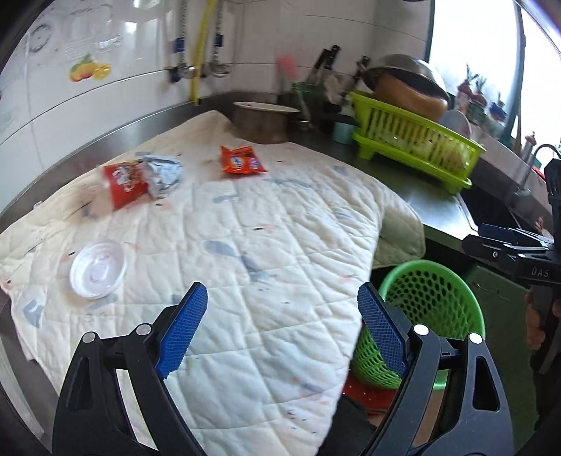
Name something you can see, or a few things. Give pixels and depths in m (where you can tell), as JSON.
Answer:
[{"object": "white quilted cloth", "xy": [245, 246], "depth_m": 0.278}, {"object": "green perforated plastic basket", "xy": [431, 305], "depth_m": 0.402}, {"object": "orange snack packet", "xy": [242, 160], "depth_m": 0.401}, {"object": "clear round plastic lid", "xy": [98, 270]}]

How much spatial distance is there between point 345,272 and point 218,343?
17.1 centimetres

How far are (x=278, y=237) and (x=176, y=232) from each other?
0.477 ft

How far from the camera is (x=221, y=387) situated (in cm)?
14.8

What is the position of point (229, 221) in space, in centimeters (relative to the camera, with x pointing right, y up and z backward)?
(-7.8, 0.8, -30.9)

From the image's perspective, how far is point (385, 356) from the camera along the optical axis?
0.232 feet

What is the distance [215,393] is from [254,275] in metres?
0.141

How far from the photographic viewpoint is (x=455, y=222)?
15.51 inches

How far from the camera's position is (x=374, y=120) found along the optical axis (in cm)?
48.1

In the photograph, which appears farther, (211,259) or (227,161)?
(227,161)

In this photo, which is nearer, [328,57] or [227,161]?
[227,161]

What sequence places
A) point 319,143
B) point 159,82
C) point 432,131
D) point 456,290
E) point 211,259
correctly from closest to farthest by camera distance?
point 211,259
point 456,290
point 159,82
point 432,131
point 319,143

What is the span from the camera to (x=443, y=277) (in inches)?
14.46

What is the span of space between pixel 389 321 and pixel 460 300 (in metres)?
0.448

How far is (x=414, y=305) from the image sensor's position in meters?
0.436

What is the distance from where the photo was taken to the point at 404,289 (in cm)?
41.4

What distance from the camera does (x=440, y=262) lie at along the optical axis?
0.416 m

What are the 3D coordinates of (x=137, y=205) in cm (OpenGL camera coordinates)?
(-25.5, 3.7, -31.7)
